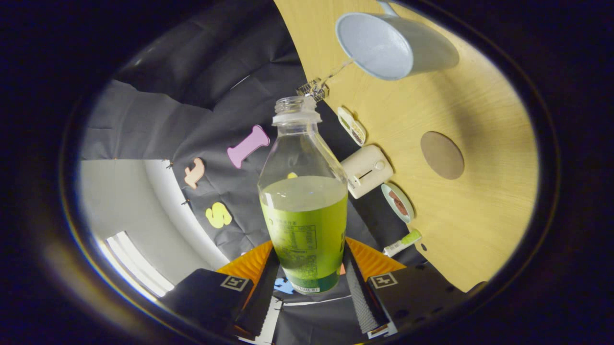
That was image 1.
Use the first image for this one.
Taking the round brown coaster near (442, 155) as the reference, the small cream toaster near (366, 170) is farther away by 20.7 cm.
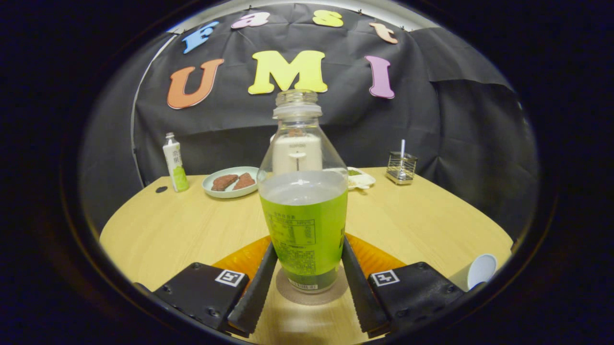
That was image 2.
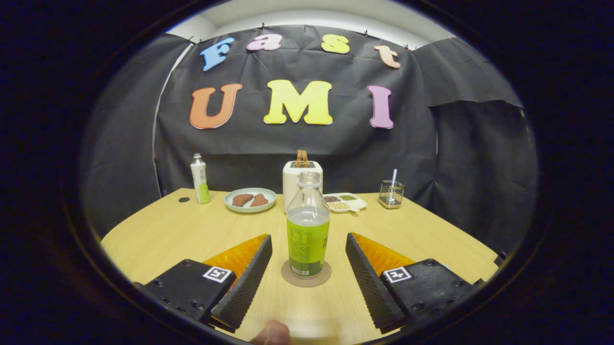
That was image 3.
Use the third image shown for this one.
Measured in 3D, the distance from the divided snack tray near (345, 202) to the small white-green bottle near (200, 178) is 53.5 cm.
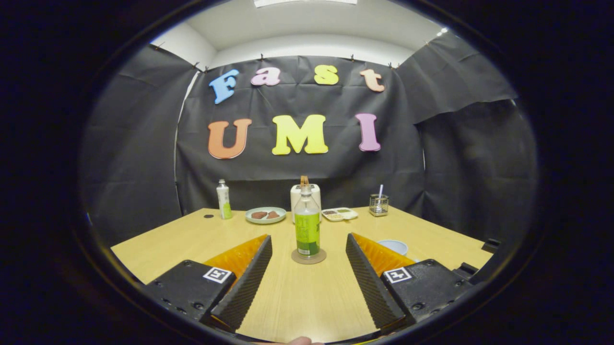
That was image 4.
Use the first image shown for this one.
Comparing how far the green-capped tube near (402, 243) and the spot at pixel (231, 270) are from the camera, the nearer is the spot at pixel (231, 270).
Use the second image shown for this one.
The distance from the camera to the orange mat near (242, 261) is 9.0 cm.
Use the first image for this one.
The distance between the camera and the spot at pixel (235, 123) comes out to 79.2 cm.
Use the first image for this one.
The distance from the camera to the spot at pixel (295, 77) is 67.8 cm.
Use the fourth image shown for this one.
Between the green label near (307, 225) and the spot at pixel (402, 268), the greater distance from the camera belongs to the green label near (307, 225).
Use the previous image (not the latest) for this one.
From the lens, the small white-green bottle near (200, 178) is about 43.9 cm away.
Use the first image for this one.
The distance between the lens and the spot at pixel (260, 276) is 7.4 cm.
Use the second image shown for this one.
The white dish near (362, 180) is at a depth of 44.6 cm.
